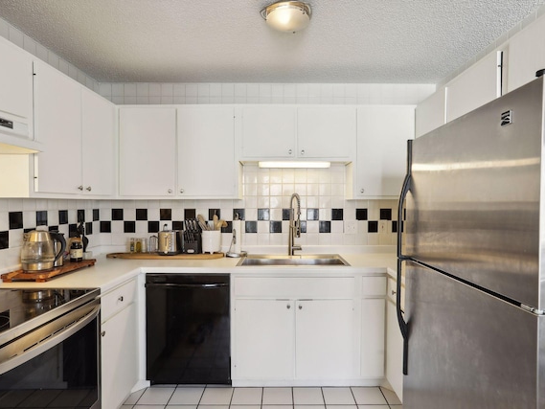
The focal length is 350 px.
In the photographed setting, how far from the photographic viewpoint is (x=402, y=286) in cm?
210

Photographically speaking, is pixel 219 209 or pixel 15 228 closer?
pixel 15 228

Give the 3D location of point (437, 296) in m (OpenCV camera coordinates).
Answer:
(0.59, 0.33, 1.25)

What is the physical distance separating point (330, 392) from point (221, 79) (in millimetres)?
2555

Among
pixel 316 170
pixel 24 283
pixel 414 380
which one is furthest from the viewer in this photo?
pixel 316 170

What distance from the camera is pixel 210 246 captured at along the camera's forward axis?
9.51 ft

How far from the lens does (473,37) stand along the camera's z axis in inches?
87.1

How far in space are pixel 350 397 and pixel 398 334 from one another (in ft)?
1.93

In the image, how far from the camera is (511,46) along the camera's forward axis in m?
1.61

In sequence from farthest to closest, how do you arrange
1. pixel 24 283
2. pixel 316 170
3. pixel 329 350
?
pixel 316 170 → pixel 329 350 → pixel 24 283

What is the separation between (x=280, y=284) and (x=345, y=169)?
1.21 meters

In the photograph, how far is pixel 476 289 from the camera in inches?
39.9

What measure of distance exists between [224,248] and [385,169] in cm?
149

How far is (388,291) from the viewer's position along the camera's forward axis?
2.40 meters

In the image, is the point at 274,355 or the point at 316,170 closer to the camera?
the point at 274,355

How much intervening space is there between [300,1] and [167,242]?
1.98m

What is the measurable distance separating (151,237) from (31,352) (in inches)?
63.5

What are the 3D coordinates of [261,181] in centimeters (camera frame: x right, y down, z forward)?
(-10, -20, 310)

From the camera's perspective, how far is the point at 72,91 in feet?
7.24

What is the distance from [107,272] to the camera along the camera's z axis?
2306mm

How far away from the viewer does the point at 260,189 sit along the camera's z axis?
3.11 metres

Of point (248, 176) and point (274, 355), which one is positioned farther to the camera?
point (248, 176)

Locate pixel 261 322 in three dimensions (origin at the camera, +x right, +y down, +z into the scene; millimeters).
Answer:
(-79, 824, 2482)
